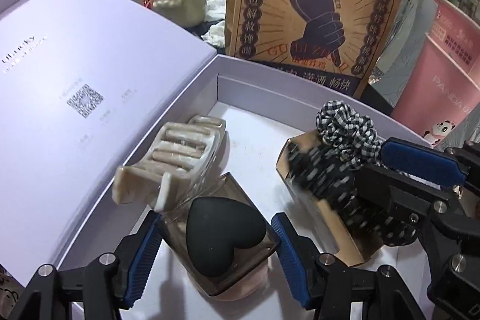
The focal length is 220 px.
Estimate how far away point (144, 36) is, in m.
0.155
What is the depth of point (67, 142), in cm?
10.8
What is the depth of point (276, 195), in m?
0.168
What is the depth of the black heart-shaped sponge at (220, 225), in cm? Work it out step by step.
Physical size ≈ 3.1 cm
Endpoints: (188, 254), (246, 204)
Size in the image = √((246 - 188)² + (254 - 204)²) = 77 px
Distance from the camera = focal length × physical size / size in the image = 220 × 3.1 / 77 = 8.9 cm
